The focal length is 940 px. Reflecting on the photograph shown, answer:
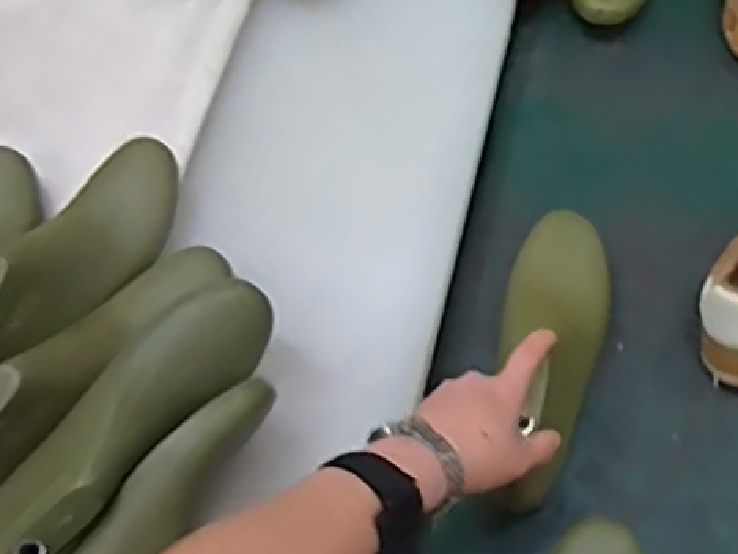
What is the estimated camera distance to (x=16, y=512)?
591 millimetres

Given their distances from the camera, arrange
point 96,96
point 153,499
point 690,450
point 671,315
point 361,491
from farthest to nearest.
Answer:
point 96,96
point 671,315
point 690,450
point 153,499
point 361,491

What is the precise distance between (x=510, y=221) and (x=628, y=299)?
0.393 ft

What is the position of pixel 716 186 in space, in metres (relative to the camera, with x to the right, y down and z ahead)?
(0.305, -0.080, 0.801)

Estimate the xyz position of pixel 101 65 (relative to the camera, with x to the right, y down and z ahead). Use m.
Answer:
(-0.236, -0.189, 0.881)

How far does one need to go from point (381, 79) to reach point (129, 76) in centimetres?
22.3

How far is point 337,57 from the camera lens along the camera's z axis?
2.860 feet

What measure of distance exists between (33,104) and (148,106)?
10.1cm

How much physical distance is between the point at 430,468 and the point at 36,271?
1.065 ft

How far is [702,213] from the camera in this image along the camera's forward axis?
2.589ft

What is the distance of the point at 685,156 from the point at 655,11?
7.03 inches

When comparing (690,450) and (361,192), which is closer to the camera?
(690,450)

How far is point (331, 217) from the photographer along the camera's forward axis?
0.755m

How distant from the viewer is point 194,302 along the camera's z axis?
656mm

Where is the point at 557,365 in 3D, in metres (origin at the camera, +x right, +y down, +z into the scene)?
(0.140, 0.066, 0.683)

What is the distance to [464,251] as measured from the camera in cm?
76.6

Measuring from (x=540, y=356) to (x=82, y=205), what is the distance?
0.374 m

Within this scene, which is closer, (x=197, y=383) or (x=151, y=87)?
(x=197, y=383)

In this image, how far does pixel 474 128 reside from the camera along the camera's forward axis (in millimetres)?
830

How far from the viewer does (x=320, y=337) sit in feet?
2.266

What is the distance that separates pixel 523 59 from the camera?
88.3 cm

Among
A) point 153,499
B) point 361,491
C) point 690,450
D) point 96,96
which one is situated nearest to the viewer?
point 361,491

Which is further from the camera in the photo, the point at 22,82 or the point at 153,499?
the point at 22,82
